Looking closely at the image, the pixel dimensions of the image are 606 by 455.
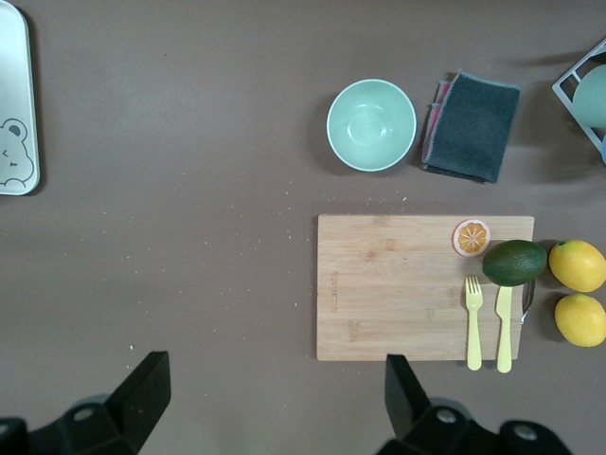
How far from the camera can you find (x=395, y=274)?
0.57m

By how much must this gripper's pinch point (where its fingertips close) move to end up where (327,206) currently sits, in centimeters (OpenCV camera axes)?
(4.4, -9.5, 39.8)

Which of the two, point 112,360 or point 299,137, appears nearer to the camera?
point 299,137

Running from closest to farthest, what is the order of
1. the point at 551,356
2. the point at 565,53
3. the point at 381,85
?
the point at 381,85 → the point at 565,53 → the point at 551,356

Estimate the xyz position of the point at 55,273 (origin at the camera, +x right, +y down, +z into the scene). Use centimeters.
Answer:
(-40.0, 7.1, 58.0)

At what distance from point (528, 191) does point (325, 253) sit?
0.33m

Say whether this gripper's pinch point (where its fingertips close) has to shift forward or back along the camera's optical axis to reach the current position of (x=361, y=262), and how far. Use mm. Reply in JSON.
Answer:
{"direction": "forward", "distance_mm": 398}

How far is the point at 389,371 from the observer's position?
0.458ft

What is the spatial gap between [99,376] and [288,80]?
571 millimetres

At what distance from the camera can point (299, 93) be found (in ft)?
1.75

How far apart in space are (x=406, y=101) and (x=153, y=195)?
0.39 m

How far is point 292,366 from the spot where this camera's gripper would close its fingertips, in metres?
0.48

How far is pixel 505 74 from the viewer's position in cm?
52.7

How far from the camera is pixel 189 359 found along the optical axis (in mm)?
608

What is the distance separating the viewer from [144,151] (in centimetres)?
54.7

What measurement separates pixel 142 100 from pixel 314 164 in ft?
0.88

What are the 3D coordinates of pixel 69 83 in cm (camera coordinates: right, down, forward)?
(-34.4, -21.2, 52.9)

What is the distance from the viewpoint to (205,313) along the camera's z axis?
593 millimetres

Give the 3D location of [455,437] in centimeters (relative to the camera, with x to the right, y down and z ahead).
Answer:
(4.0, 5.5, 9.5)

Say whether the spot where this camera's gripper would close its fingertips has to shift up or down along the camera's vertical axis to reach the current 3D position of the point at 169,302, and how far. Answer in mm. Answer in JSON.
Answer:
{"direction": "down", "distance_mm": 59}

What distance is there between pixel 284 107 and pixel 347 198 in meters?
0.16

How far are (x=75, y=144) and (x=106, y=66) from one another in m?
0.12

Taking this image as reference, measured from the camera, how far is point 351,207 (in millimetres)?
562

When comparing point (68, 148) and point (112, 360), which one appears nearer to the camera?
point (68, 148)

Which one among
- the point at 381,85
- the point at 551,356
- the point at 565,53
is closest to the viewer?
the point at 381,85

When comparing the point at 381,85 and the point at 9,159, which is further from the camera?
the point at 9,159

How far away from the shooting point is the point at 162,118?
538 mm
